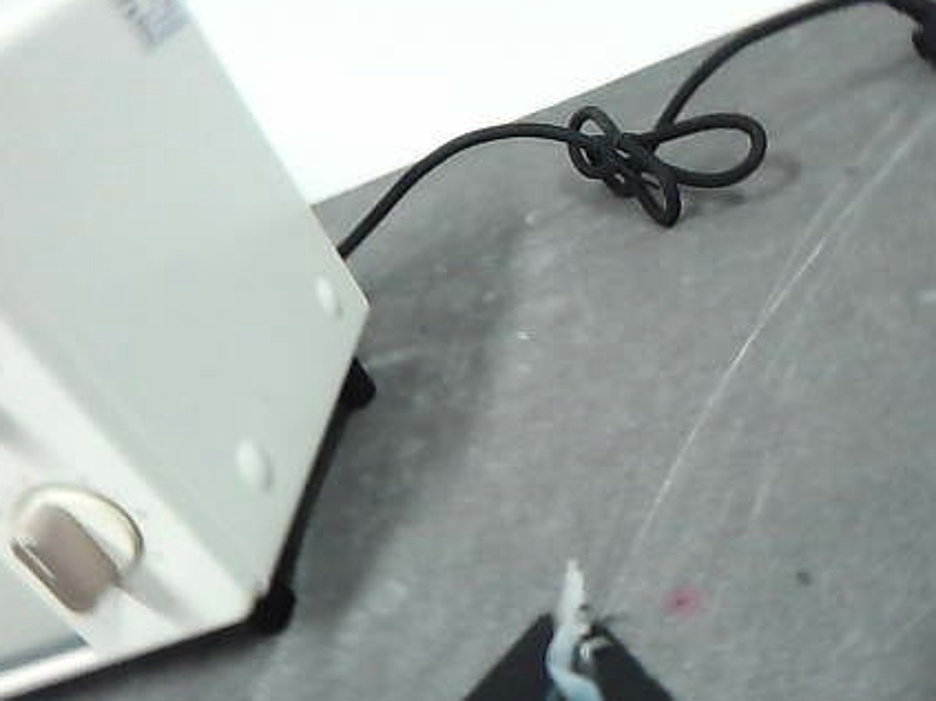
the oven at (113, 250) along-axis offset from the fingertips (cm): 19.2
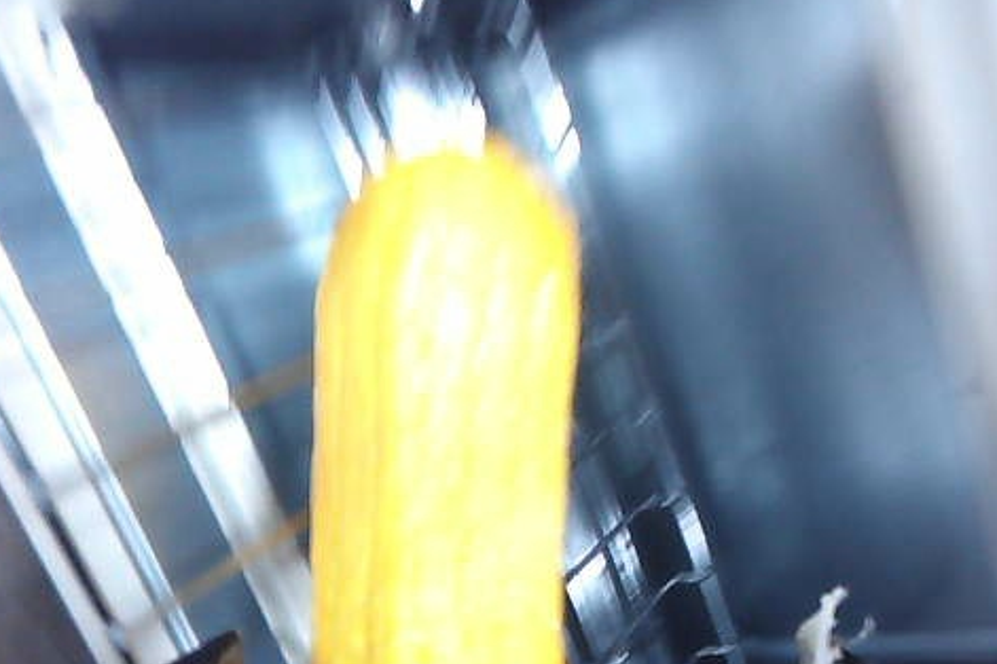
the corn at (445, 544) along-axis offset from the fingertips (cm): 2.4
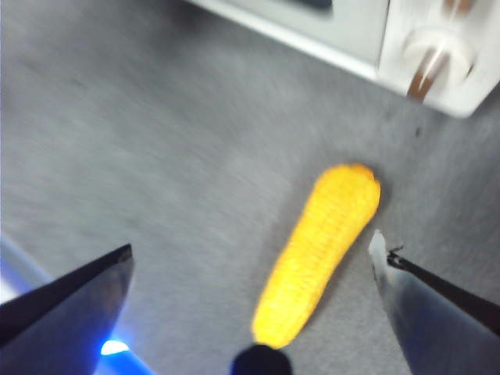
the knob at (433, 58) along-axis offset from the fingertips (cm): 7.0
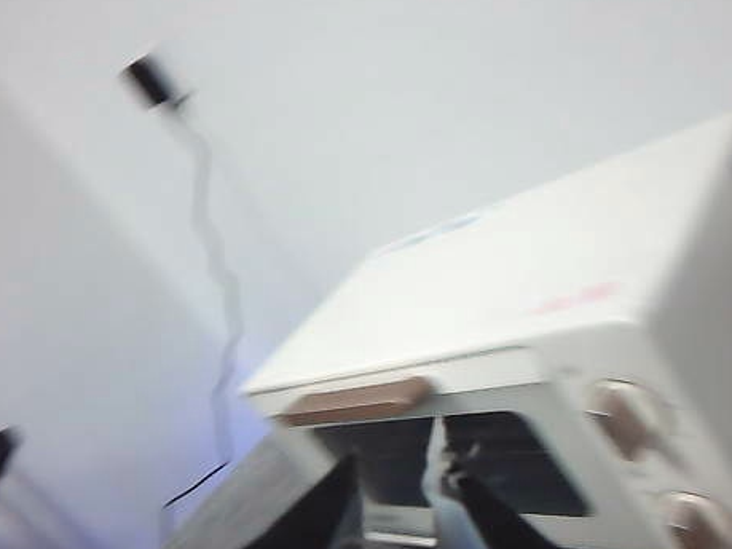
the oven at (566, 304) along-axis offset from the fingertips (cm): 21.1
